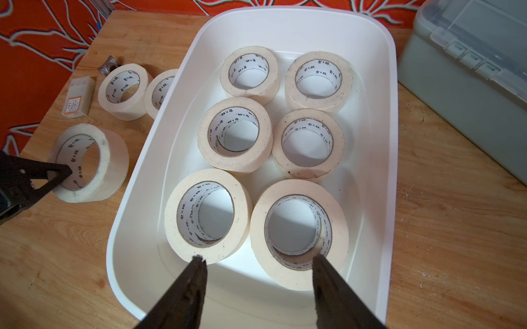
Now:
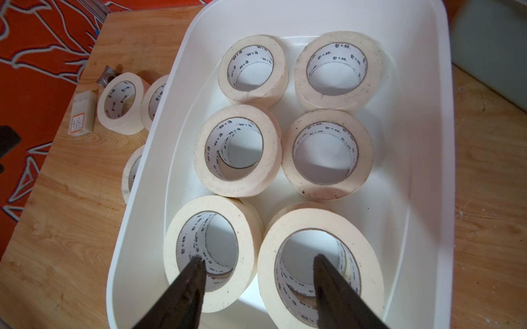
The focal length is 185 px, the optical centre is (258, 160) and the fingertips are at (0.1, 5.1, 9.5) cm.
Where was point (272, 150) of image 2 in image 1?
[266, 134]
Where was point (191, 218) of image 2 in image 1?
[192, 187]
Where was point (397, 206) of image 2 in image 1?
[360, 186]
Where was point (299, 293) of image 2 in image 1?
[283, 253]
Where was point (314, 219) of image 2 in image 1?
[298, 187]
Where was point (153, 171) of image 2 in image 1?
[157, 148]
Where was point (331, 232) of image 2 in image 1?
[311, 197]
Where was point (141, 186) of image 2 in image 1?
[146, 161]
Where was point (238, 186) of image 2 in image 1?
[236, 161]
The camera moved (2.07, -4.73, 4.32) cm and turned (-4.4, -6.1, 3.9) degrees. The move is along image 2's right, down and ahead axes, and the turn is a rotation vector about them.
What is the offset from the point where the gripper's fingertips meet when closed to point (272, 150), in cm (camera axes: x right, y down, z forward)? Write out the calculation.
Same point in image 1: (266, 134)
Lens distortion: small
Corrected for the turn = (266, 134) rotated by (4.4, 6.1, -3.9) degrees = (284, 118)
Disparity in y = 118 − 150 = -32 px
Pixels from centre = 118 − 160 = -42 px
Depth = (focal length × move down − pixels from centre × move ahead) ÷ disparity = (185 × (-4.73) − (-42) × 4.32) ÷ (-32) = (-875.05 − (-181.44)) ÷ (-32) = -693.61 ÷ (-32) = 21.7 cm
Right of the camera = (x − centre x) × depth ÷ focal length = (272 − 258) × 21.7 ÷ 185 = 1.6 cm
Down from the camera = (y − centre y) × depth ÷ focal length = (150 − 160) × 21.7 ÷ 185 = -1.2 cm
From the fingertips = (right, down, depth) − fingertips = (1.6, -1.2, 21.7) − (0.1, 5.1, 9.5) = (1.5, -6.3, 12.2) cm
Would closing now pinch that exact spot? no
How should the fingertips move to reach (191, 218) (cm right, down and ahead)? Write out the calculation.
Same point in image 1: (192, 187)
Lens distortion: small
Corrected for the turn = (192, 187) rotated by (4.4, 6.1, -3.9) degrees = (215, 176)
Disparity in y = 176 − 218 = -42 px
Pixels from centre = 176 − 160 = 16 px
Depth = (focal length × move down − pixels from centre × move ahead) ÷ disparity = (185 × (-4.73) − 16 × 4.32) ÷ (-42) = (-875.05 − 69.12) ÷ (-42) = -944.17 ÷ (-42) = 22.5 cm
Right of the camera ≈ -8.1 cm
Down from the camera ≈ 6.5 cm
From the fingertips = (right, down, depth) − fingertips = (-8.1, 6.5, 22.5) − (0.1, 5.1, 9.5) = (-8.2, 1.4, 13.0) cm
Would closing now pinch that exact spot? no
